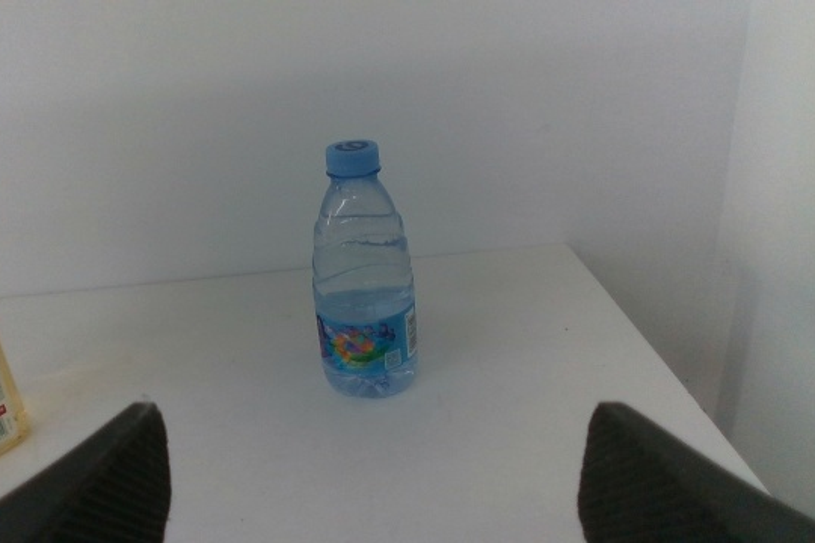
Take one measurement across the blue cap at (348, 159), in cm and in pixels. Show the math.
Real span ≈ 3.1 cm
Endpoints: (326, 159), (379, 159)
Span in the image = 379 - 326 = 53 px
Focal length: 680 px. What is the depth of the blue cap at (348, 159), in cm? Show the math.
Depth = focal length * real span / span in the image = 680 * 3.1 / 53 = 39.8 cm
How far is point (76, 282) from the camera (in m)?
0.681
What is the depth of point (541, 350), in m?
0.487
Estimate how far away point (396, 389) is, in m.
0.448
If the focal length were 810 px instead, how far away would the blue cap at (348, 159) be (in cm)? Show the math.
Depth = focal length * real span / span in the image = 810 * 3.1 / 53 = 47.4 cm
